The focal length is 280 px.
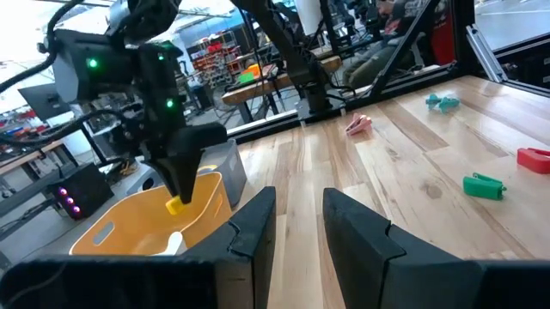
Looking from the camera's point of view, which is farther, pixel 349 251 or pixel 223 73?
pixel 223 73

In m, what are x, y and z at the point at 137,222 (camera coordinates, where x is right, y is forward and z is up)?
(-0.243, 0.480, -0.115)

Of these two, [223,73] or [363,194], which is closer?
[363,194]

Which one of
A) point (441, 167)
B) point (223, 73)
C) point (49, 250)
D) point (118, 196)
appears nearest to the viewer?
point (441, 167)

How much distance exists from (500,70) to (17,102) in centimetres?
458.4

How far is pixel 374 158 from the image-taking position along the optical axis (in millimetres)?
478

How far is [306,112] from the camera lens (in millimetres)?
765

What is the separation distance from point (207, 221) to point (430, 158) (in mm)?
339

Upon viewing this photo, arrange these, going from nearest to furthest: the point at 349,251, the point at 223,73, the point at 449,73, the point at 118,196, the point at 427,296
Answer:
the point at 427,296 < the point at 349,251 < the point at 449,73 < the point at 118,196 < the point at 223,73

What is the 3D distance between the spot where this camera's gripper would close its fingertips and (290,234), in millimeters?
278

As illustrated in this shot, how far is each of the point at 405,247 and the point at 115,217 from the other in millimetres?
497

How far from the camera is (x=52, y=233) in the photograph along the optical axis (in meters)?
2.92

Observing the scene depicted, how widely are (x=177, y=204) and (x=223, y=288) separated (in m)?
0.38

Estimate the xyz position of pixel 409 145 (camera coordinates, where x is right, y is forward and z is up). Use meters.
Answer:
(0.228, 0.476, 0.020)

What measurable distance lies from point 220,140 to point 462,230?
0.28 metres

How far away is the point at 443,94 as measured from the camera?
2.034 ft

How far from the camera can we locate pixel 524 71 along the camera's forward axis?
0.64 m

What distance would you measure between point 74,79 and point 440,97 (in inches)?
26.09

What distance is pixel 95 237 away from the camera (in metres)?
0.41

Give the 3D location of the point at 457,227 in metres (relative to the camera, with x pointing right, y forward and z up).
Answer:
(0.192, 0.293, -0.075)

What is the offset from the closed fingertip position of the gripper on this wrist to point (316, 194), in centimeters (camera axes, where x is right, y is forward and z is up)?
(5.3, 33.2, -4.0)

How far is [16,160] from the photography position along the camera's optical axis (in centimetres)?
284.4

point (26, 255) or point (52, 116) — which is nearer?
point (26, 255)

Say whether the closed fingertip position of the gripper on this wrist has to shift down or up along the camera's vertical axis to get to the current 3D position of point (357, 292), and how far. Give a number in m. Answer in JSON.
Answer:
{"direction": "down", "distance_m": 0.017}

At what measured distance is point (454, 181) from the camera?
358mm

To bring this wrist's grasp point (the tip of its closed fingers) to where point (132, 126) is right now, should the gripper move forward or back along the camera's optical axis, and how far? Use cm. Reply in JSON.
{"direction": "forward", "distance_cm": 21.1}

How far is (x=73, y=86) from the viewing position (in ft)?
0.94
